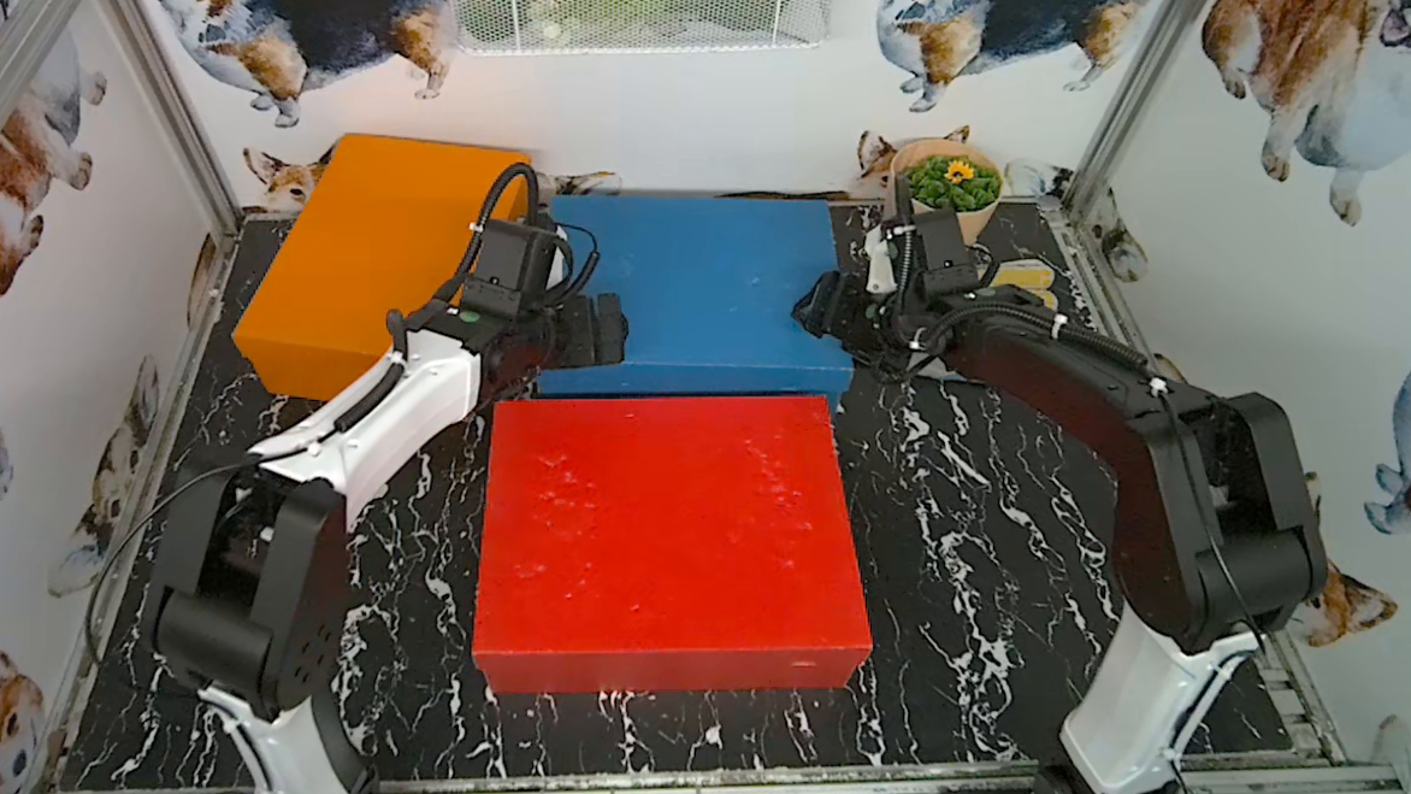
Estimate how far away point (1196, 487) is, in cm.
50.3
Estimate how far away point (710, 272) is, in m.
1.02
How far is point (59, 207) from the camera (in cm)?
86.2
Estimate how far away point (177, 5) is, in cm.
102.9
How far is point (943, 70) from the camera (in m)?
1.13
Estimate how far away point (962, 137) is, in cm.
120.6
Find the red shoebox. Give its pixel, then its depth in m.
(716, 543), 0.792 m
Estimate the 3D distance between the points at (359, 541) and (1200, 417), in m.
0.76
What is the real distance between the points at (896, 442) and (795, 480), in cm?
21.3
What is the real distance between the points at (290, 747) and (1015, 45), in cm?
105.2
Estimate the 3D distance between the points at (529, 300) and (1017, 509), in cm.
58.5
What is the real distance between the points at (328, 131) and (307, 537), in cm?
80.8
